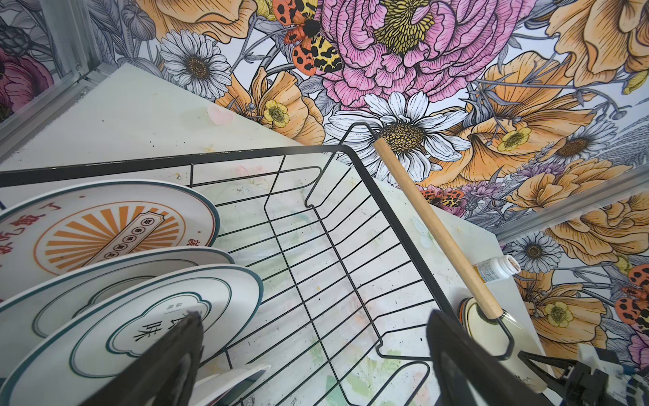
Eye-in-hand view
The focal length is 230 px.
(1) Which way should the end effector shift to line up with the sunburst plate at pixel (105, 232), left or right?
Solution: left
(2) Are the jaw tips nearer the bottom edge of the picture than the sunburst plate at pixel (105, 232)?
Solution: yes
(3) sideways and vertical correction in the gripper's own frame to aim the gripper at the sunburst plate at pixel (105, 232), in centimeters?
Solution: 19 centimeters to the left, 3 centimeters down
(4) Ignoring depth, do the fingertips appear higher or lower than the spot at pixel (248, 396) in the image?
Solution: higher
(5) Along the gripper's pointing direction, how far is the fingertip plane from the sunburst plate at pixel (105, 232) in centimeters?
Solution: around 11 centimeters
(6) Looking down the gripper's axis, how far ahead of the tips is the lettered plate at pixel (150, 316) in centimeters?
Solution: around 6 centimeters
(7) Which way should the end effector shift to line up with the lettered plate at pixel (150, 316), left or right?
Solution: left
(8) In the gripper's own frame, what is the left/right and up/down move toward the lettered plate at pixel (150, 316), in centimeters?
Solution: 13 centimeters to the left, 8 centimeters down
